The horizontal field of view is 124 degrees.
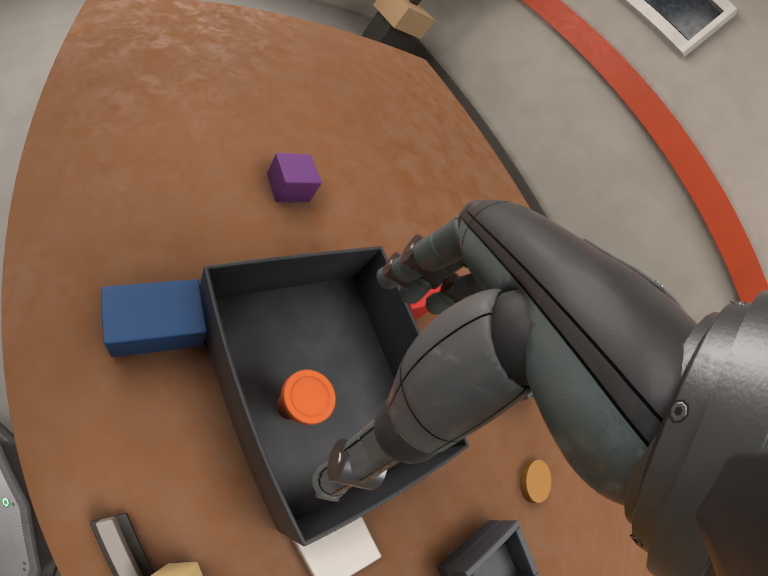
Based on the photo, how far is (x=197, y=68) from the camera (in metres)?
0.440

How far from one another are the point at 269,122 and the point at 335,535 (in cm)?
53.1

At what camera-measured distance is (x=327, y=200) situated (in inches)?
18.19

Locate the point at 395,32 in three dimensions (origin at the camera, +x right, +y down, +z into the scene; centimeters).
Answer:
(9.6, -213.5, 242.2)

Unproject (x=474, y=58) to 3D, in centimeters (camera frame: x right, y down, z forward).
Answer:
(79.8, -202.3, 259.6)

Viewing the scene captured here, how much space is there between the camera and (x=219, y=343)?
25.0 centimetres

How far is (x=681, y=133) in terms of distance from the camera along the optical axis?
1490mm

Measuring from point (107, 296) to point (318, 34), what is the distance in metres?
0.790

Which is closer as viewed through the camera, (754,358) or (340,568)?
(754,358)

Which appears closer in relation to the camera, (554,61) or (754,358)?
(754,358)

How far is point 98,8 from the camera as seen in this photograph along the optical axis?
369mm

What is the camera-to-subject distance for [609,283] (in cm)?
6.7

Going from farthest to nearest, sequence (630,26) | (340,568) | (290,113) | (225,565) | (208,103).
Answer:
(630,26) → (290,113) → (208,103) → (340,568) → (225,565)

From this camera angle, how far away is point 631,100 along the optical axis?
168.8 cm

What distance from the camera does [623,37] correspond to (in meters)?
1.621

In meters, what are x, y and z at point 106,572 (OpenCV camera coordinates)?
(-0.221, 0.226, 0.152)

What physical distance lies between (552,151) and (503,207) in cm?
267.2

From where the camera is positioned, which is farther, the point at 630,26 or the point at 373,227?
the point at 630,26

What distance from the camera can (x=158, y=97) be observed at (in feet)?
1.237

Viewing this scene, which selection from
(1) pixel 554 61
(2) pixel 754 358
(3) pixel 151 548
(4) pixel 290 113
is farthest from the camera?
(1) pixel 554 61

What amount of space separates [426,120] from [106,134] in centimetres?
64.9

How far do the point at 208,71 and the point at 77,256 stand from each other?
37.9 cm

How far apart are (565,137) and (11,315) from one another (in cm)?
282.4
